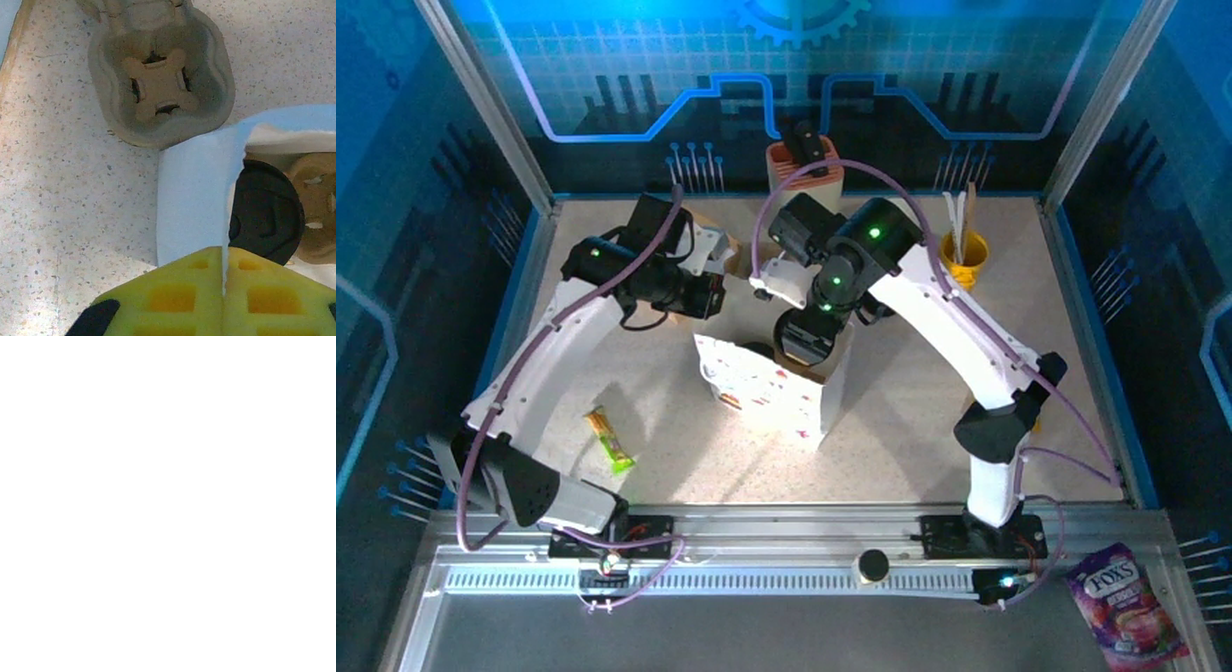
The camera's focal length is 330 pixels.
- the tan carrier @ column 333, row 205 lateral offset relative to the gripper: 9.7 centimetres to the right
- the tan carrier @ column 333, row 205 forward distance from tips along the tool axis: 16.8 centimetres
